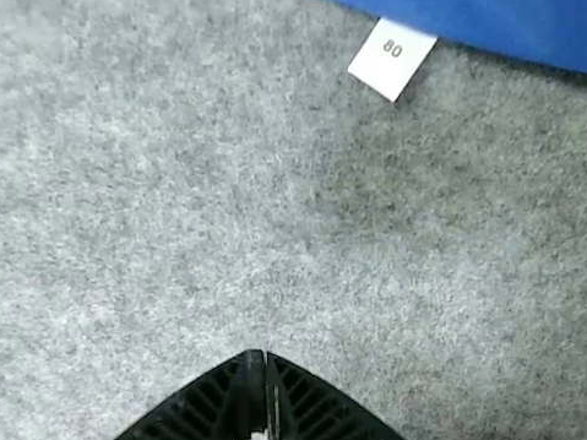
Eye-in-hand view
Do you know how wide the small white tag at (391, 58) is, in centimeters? My estimate is 1.4 cm.
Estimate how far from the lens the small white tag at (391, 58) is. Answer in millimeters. Somewhere near 136 mm.
